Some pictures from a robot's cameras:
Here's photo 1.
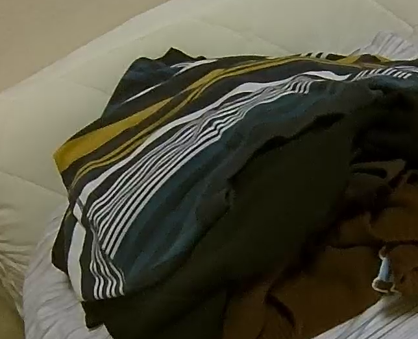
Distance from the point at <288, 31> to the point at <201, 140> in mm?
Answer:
Around 380 millimeters.
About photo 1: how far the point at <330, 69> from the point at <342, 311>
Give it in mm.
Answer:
About 263 millimeters, straight-line.
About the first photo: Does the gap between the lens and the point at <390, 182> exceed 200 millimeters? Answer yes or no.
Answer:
Yes
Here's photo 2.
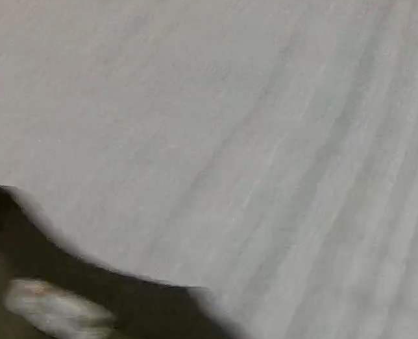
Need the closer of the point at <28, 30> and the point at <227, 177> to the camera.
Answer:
The point at <227, 177>, by the look of it.
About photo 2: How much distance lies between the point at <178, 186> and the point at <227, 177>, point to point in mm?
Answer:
About 26 millimeters apart.
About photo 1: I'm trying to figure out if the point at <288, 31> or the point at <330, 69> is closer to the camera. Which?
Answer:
the point at <330, 69>
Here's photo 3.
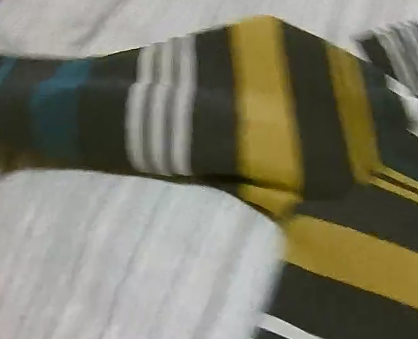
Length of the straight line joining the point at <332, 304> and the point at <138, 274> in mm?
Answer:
That's roughly 111 millimeters.
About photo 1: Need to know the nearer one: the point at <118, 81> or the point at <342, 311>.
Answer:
Pretty sure it's the point at <342, 311>.
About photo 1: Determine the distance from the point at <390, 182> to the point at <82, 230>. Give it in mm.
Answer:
Best guess: 319 millimeters.
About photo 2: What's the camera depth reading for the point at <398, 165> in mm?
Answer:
Roughly 246 millimeters from the viewpoint.
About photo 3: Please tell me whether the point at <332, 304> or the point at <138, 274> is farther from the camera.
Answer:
It would be the point at <138, 274>.
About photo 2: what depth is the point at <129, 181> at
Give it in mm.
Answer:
Approximately 265 millimeters.
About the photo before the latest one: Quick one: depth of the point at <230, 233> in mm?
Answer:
The camera is 232 millimeters from the point at <230, 233>.
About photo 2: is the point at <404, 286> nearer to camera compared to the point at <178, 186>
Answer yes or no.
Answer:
Yes
